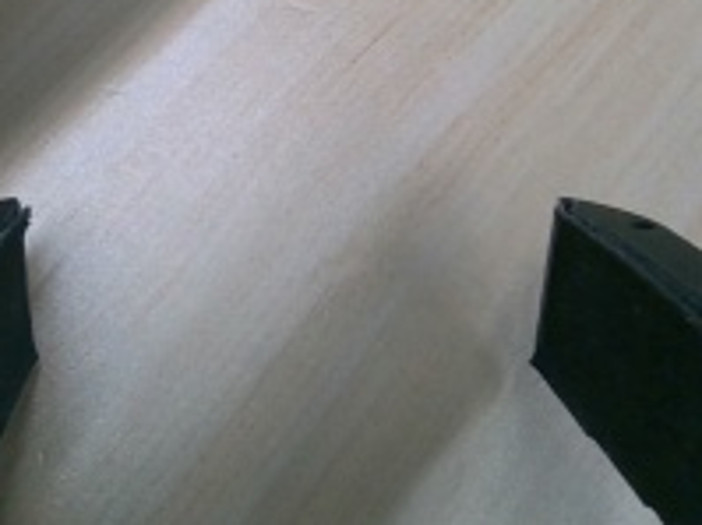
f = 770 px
Camera-to-surface at <513, 495> range? Answer in inches. Answer in JSON.
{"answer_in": 4.4}
which one is more distant the surface at <12, 146> or the surface at <675, 33>
Answer in JSON.
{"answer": "surface at <675, 33>"}
depth from camera for the surface at <135, 428>
Answer in inches. Answer in JSON.
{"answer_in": 3.9}
Quick one: depth of the surface at <195, 1>? Answer in inches. Answer in JSON.
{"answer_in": 4.7}
what depth is the surface at <442, 480> at
Answer in inches. Answer in JSON.
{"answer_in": 4.3}
